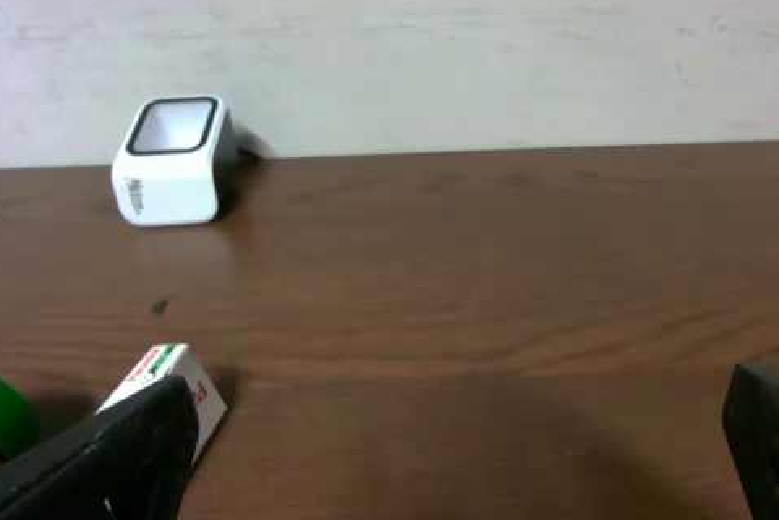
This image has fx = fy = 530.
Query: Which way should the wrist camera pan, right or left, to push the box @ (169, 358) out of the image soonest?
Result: Right.
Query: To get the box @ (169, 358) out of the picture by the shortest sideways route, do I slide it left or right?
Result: Left.
